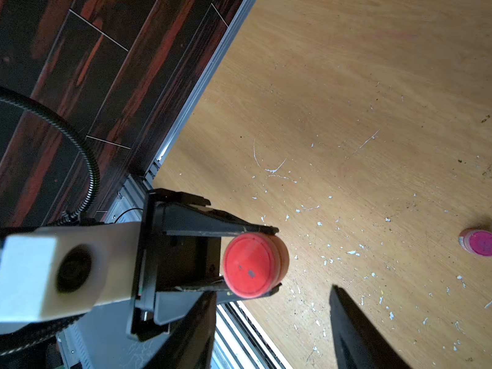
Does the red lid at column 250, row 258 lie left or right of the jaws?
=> Left
